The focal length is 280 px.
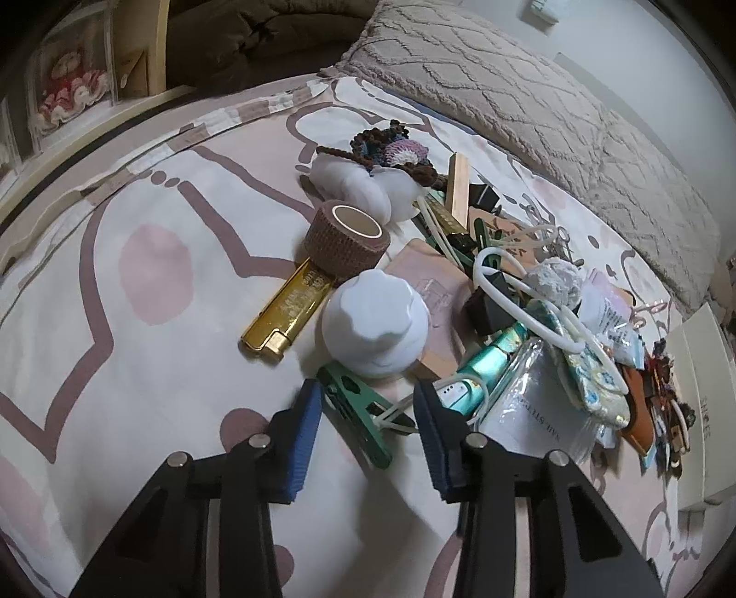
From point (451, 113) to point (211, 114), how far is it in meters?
0.480

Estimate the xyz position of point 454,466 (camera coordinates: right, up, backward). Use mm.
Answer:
(26, -44, -71)

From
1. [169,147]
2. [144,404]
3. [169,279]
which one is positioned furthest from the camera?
[169,147]

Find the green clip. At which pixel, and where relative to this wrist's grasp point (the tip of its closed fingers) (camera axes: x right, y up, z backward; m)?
[356,414], offset (-0.003, -0.006, 0.019)

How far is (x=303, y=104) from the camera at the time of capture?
249mm

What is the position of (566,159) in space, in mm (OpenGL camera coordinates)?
(451, 349, -440)

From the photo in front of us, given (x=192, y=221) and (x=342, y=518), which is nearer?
(x=342, y=518)

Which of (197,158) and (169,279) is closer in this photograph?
(169,279)

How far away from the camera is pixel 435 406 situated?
9.6 cm

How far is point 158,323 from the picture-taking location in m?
0.103

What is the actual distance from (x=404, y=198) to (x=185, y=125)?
0.191m

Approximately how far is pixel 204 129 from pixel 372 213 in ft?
0.541

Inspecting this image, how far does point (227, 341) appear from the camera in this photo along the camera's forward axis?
114 mm

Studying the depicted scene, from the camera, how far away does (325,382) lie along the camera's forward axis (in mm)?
121

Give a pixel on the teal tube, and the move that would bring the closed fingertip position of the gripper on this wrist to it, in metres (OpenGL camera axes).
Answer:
[483, 368], offset (0.064, 0.007, -0.010)

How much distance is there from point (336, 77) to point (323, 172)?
0.864ft

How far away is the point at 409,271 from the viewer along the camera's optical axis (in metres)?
0.157

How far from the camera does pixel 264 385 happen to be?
112mm

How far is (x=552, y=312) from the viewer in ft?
0.465
